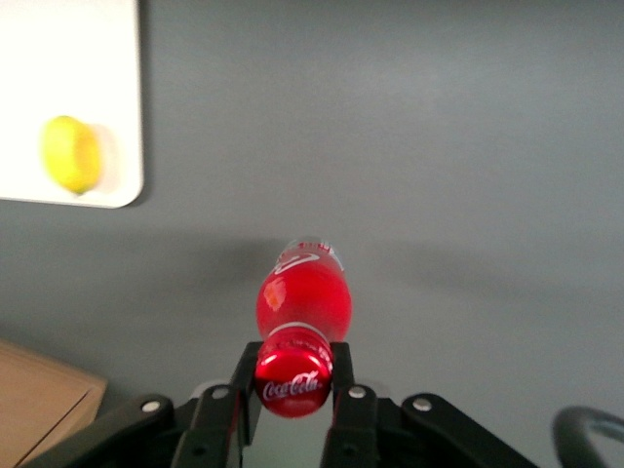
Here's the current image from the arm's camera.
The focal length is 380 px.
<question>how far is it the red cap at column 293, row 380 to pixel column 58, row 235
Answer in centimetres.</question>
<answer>45.3</answer>
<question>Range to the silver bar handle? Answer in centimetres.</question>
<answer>silver bar handle not visible</answer>
